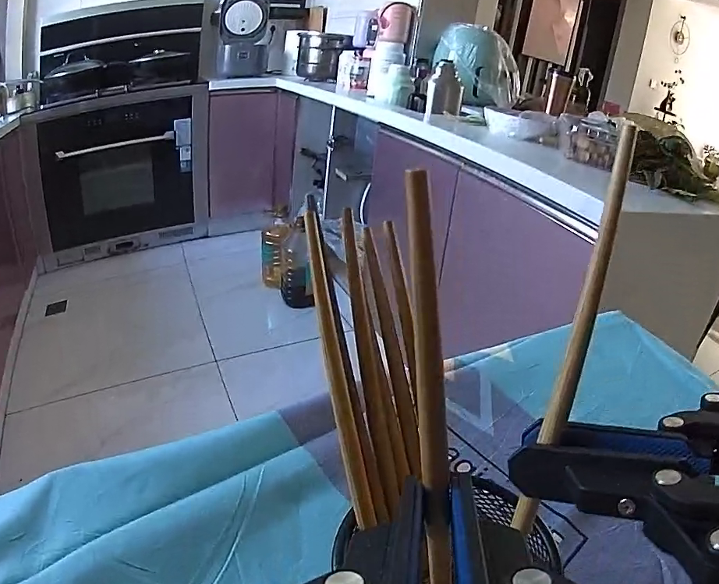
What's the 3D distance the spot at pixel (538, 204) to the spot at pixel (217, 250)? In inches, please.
about 67.5 inches
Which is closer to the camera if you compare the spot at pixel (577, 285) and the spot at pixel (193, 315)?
the spot at pixel (577, 285)
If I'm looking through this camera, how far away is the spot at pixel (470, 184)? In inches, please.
about 37.7 inches
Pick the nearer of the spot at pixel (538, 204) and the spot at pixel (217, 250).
the spot at pixel (538, 204)
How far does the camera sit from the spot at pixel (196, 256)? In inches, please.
about 84.4 inches
